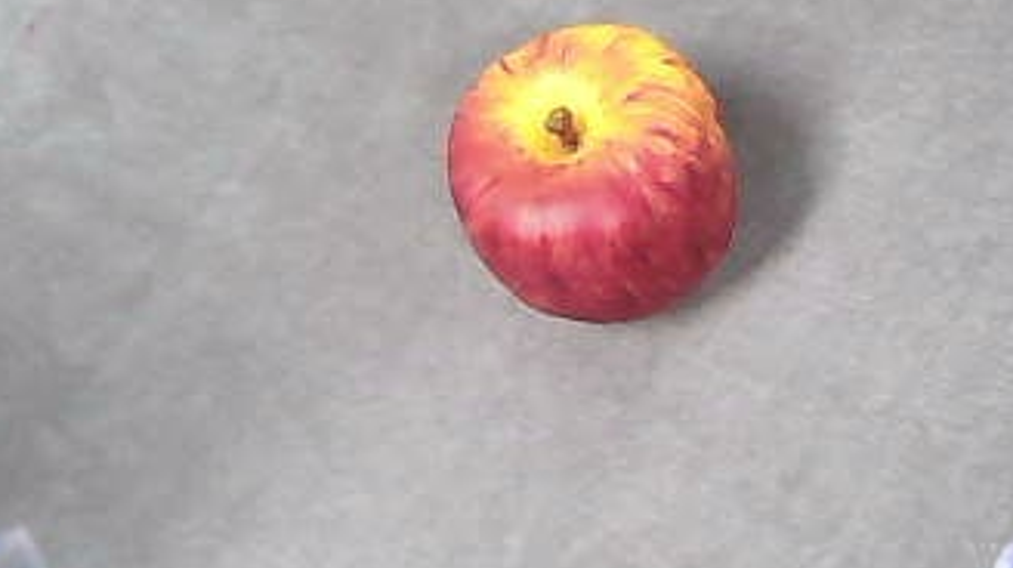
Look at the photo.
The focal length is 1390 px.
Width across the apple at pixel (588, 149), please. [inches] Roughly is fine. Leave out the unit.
3
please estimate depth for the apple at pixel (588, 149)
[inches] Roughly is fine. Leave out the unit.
13
